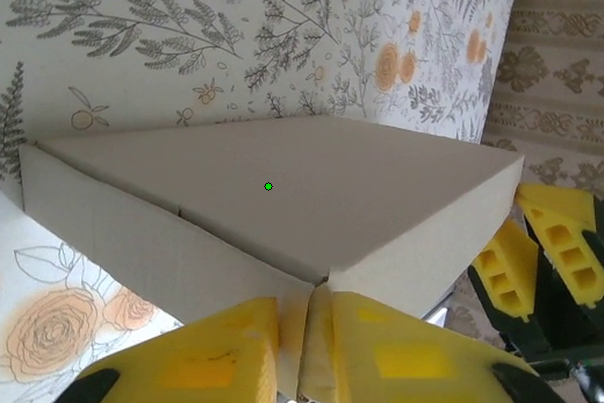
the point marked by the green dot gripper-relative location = Left 10 millimeters, up 3 millimeters, forward 48 millimeters
